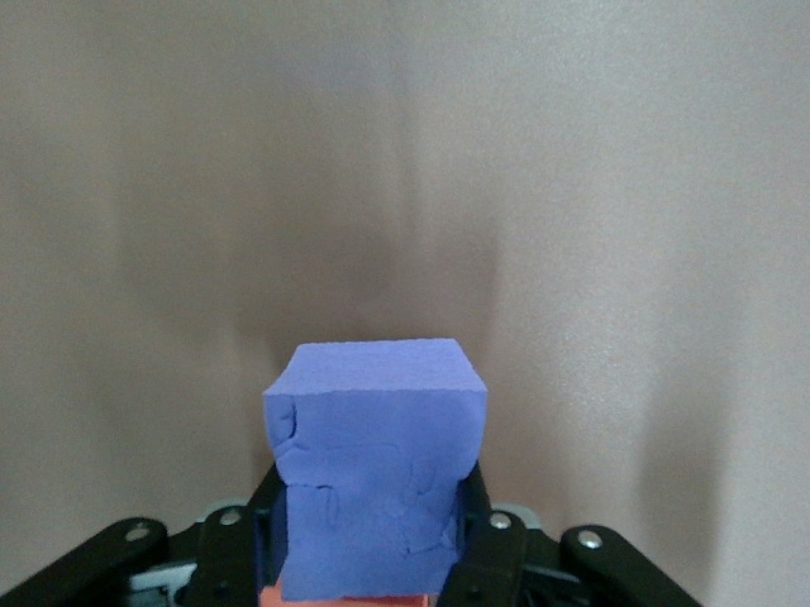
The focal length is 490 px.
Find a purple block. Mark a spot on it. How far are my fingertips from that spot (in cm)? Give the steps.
Where the fingertips would meet: pixel (378, 494), depth ~ 16.4 cm
Purple block: pixel (375, 423), depth ~ 13.0 cm
Ahead = object depth - fingertip depth = 13.0 - 16.4 = -3.4 cm
Right of the fingertips ~ 0.1 cm
Down from the fingertips ~ -3.2 cm
Straight-line distance = sqrt(ahead**2 + right**2 + down**2) = sqrt((-3.4)**2 + 0.1**2 + (-3.2)**2) = 4.7 cm
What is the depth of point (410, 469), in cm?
13.4
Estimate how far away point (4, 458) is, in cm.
22.4
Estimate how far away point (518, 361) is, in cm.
19.1
